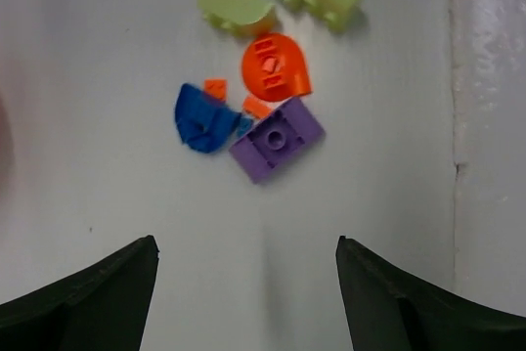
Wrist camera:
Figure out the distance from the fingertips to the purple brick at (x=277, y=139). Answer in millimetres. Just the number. 126
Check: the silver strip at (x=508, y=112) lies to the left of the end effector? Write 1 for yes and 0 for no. 0
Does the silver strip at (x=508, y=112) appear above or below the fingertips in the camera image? above
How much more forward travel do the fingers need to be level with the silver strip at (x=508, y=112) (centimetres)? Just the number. 11.8
